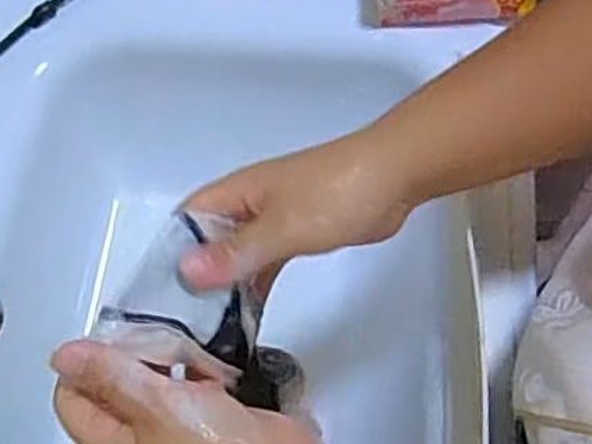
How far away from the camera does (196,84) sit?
63.0 centimetres

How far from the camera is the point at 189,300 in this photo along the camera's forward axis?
365mm

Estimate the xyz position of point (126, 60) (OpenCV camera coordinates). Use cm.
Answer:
(-13.5, -13.0, 61.3)

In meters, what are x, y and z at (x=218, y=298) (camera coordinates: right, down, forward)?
(-0.036, 0.034, 0.372)

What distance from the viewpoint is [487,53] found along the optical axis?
0.353 metres

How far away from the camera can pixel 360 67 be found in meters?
0.594

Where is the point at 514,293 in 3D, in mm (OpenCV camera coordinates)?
(138, 43, 496)

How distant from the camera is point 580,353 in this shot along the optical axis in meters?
0.339

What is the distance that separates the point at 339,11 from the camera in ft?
1.936

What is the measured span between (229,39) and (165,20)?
0.185 ft

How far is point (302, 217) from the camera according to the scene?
0.356 m

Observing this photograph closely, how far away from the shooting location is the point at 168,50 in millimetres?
610

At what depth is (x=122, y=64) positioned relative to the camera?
2.018 ft
